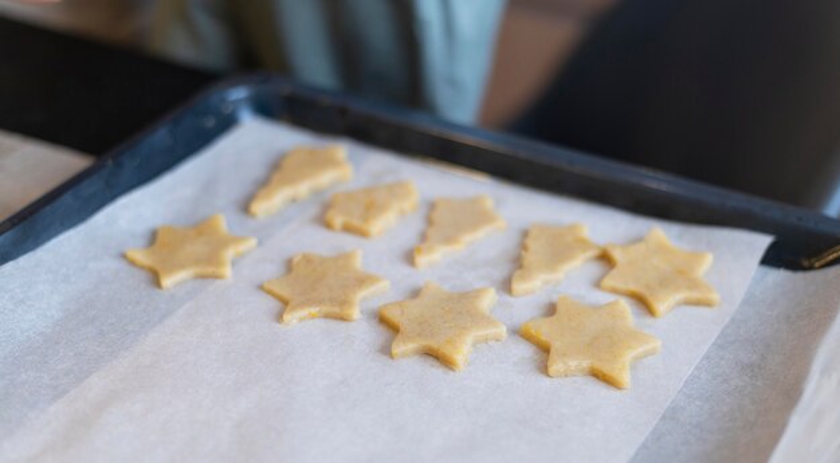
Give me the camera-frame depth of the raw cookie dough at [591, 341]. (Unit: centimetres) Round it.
69 cm

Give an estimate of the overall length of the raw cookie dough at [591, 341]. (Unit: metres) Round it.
0.06 m

